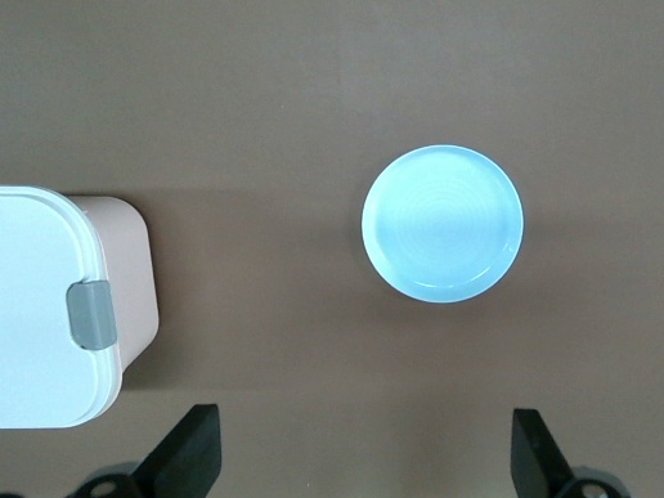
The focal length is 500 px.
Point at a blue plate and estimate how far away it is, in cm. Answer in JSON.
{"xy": [442, 210], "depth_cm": 58.1}
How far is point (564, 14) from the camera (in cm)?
53.4
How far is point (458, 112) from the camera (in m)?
0.56
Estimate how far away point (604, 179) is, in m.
0.57
